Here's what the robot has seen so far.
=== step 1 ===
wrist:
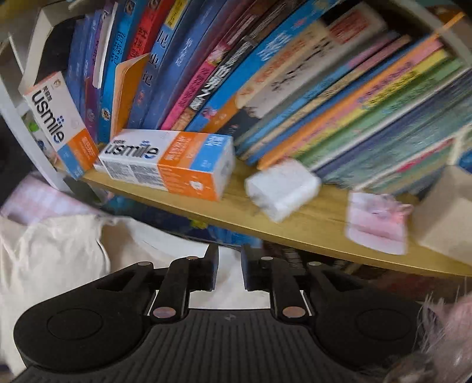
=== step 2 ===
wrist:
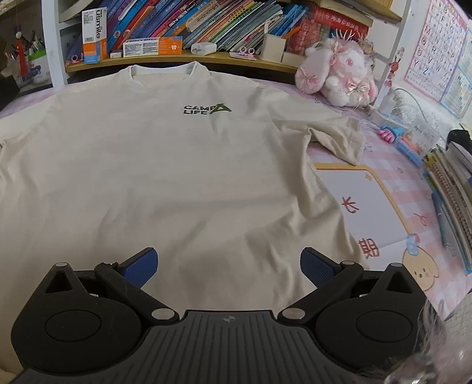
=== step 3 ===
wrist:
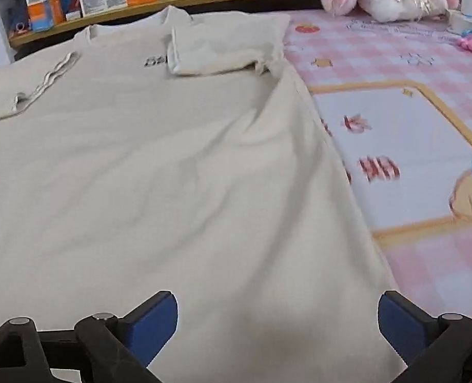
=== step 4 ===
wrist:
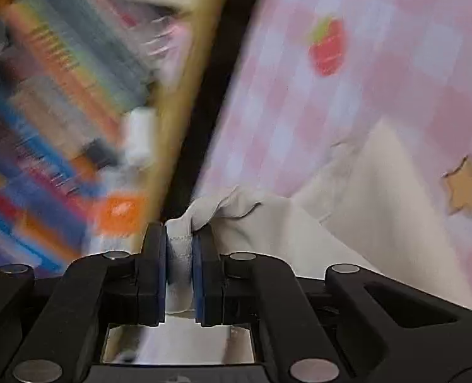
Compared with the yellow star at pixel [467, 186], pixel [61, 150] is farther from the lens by 30.6 cm.
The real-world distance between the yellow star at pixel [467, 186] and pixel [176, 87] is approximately 30.6 cm.
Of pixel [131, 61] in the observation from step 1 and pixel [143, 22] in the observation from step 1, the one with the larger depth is pixel [131, 61] in the observation from step 1.
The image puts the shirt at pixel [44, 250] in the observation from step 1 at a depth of 21.9 cm.
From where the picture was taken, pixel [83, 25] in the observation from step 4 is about 42.2 cm away.
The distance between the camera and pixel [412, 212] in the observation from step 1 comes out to 16.0 cm.
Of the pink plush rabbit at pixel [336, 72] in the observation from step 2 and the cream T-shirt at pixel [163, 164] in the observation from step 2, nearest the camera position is the cream T-shirt.
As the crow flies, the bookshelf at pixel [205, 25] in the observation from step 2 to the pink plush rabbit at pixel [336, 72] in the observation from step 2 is 34.9 cm.
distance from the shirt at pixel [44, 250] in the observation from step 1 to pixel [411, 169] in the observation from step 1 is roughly 43.7 cm
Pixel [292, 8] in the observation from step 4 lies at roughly 32.5 cm from the camera.
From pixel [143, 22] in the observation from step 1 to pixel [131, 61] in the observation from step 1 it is 4.4 cm.
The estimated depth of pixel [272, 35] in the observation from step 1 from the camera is 12.7 cm.
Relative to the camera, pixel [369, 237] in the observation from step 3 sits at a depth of 21.5 cm.
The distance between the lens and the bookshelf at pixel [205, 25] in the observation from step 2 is 45.4 cm.
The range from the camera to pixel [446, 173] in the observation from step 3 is 26.3 cm.
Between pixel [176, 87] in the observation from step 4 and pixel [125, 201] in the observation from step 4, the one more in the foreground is pixel [176, 87] in the observation from step 4.
